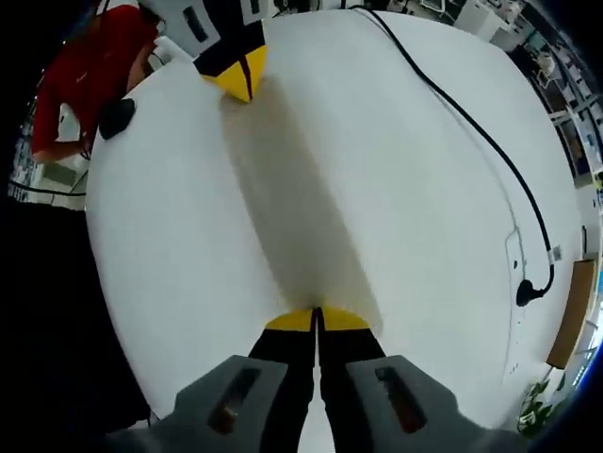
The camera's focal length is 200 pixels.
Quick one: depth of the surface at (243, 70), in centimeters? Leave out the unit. 11.2
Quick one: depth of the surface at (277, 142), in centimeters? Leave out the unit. 16.3
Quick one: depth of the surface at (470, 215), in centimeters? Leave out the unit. 15.3
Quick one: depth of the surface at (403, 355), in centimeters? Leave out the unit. 13.8
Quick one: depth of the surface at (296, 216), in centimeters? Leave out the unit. 15.5
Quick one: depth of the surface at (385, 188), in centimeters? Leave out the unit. 15.7
